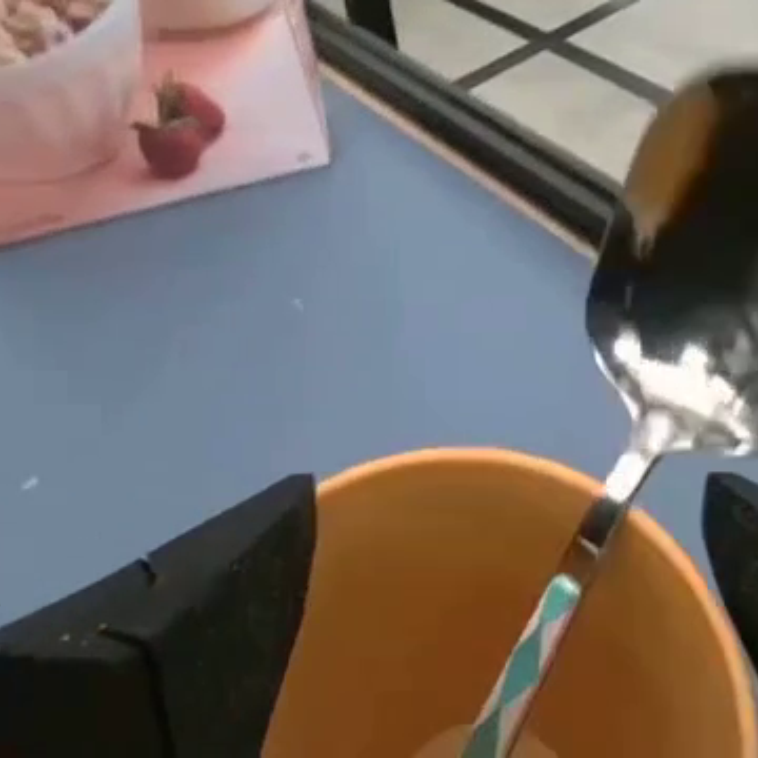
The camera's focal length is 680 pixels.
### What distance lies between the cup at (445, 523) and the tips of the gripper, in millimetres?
12

